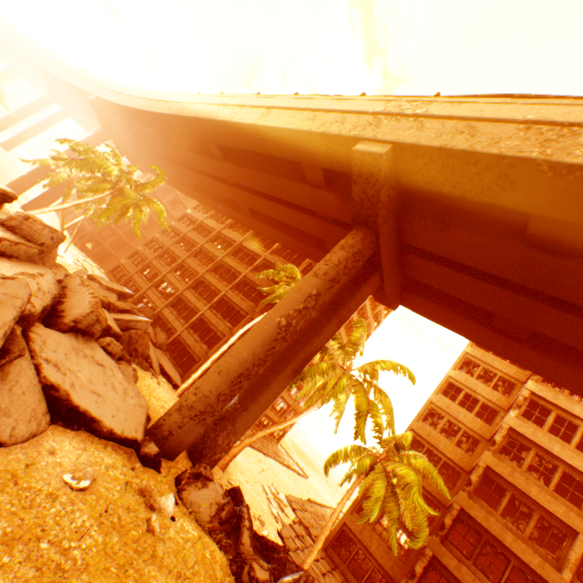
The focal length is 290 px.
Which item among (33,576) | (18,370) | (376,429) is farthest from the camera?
(376,429)

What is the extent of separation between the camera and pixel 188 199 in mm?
56375

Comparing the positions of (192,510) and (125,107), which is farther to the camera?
(125,107)

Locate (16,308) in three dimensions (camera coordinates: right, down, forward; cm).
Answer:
(-580, 36, 616)

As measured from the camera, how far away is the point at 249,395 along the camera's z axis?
1414 cm

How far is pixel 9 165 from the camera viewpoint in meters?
49.5

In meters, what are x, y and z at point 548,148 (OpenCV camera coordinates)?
(7.87, -4.39, 8.91)

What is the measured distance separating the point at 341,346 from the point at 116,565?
13192mm

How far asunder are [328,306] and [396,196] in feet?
21.3

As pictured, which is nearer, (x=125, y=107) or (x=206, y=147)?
(x=206, y=147)

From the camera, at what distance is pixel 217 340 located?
3725 centimetres

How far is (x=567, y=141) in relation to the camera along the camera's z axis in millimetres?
8758

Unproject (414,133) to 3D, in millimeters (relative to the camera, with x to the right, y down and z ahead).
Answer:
(4922, -6350, 11711)

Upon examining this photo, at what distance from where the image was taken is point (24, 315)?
7.75 metres

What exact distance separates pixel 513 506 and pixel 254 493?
18.9 meters

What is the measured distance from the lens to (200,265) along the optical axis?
1410 inches

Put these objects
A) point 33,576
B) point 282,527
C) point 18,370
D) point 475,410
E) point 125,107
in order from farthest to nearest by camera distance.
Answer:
point 125,107
point 475,410
point 282,527
point 18,370
point 33,576

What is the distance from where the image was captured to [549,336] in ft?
43.3

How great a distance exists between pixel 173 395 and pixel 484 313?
19.4 m

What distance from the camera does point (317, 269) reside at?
13.9 meters

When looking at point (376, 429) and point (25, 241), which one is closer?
point (25, 241)

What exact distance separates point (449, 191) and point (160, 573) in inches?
576

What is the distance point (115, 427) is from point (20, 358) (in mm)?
3380
